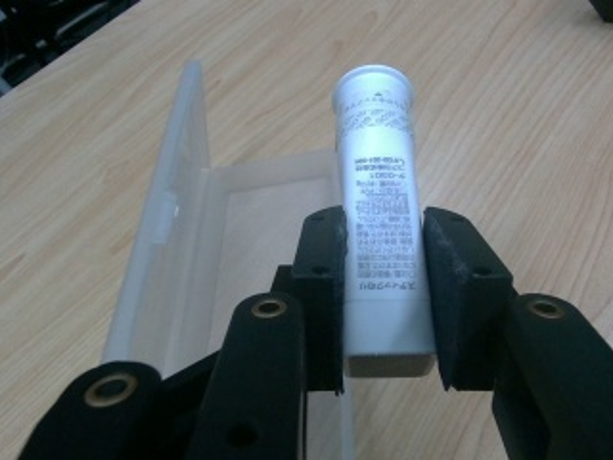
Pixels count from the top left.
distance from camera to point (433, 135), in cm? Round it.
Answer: About 24 centimetres.
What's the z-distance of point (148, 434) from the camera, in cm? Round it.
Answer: Close to 6 centimetres.
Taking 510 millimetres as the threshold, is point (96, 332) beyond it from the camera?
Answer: No
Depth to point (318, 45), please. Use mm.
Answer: Close to 313 millimetres.
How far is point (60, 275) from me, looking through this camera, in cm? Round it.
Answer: It's 26 centimetres away.
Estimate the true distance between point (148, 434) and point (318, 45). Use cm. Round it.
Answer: Estimated: 31 centimetres.
